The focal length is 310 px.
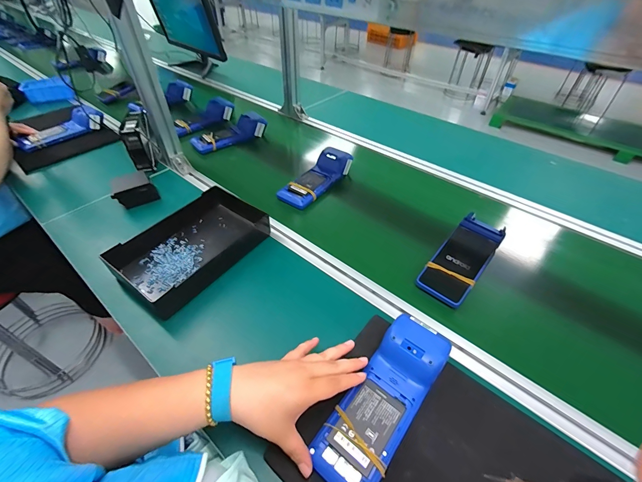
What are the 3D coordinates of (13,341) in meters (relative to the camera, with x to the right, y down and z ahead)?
(-0.936, 0.307, 0.935)

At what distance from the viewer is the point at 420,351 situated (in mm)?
398

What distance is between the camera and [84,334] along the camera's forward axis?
135.3 centimetres

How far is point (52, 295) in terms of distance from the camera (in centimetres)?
125.2

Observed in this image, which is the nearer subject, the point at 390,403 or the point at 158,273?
the point at 390,403

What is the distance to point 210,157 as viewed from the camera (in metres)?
0.857

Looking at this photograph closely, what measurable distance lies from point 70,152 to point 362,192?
1.035m

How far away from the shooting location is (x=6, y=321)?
1.154 meters

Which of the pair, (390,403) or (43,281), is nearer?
(390,403)

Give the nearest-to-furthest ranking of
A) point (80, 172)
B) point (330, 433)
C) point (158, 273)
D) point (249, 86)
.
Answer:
point (330, 433) → point (158, 273) → point (80, 172) → point (249, 86)

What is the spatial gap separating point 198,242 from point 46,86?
103.7 centimetres

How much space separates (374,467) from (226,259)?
0.379m

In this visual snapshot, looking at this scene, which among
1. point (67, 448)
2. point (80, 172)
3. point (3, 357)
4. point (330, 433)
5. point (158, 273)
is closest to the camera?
point (67, 448)

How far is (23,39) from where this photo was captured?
73.72 inches

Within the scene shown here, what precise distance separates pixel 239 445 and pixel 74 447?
158 mm

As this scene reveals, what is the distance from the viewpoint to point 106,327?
1.256m

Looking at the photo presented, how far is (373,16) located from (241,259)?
44.6 cm

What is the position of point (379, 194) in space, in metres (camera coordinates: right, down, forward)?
(0.268, -0.210, 1.403)

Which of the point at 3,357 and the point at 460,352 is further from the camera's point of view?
the point at 3,357

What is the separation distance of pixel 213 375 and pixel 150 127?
0.675 m

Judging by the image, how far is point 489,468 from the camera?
1.095 feet

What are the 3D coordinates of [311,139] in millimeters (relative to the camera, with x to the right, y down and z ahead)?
(-37, -389, 1179)

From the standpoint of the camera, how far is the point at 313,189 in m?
0.729
